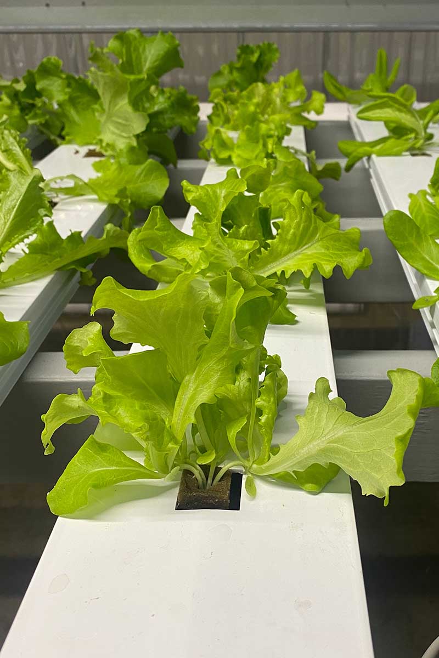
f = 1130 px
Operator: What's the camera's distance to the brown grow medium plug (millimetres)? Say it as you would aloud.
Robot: five hundred twenty-one millimetres
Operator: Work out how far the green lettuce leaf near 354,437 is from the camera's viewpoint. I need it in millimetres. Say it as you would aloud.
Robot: five hundred five millimetres
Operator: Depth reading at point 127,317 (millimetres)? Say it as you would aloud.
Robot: five hundred twelve millimetres
